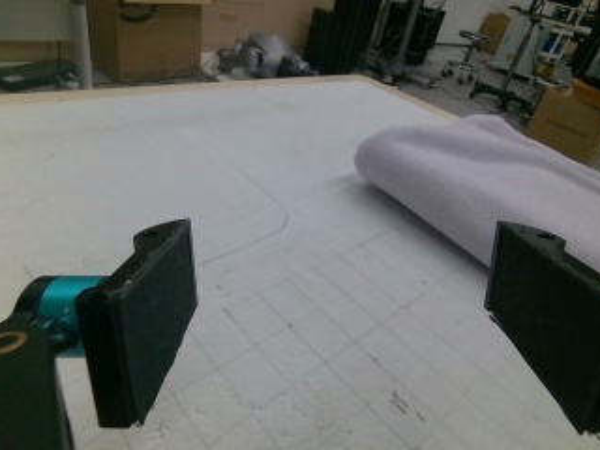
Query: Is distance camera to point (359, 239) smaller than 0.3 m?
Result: Yep.
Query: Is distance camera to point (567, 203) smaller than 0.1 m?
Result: Nope.
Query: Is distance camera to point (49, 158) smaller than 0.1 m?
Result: Nope.
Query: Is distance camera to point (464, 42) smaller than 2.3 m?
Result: Nope.
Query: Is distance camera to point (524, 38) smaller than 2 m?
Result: Nope.
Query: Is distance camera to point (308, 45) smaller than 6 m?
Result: Yep.
